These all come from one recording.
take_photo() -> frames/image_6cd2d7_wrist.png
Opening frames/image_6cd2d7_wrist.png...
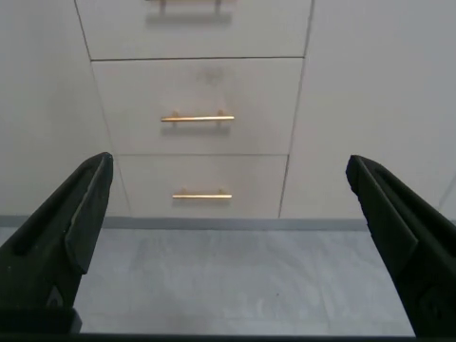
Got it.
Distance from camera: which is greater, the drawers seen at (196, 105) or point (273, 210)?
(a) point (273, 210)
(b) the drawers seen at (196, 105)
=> a
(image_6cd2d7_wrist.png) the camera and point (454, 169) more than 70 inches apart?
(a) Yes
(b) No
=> b
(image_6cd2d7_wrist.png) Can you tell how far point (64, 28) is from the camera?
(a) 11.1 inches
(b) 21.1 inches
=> b
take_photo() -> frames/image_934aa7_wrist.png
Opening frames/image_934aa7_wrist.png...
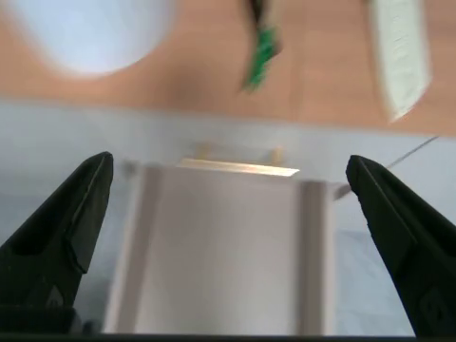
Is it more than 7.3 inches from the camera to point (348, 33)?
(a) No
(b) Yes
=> b
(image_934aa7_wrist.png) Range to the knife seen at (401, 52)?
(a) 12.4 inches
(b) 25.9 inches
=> a
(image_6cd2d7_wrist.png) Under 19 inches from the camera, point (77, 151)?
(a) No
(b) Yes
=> a
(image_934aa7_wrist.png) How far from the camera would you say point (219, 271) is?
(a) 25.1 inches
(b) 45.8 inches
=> a
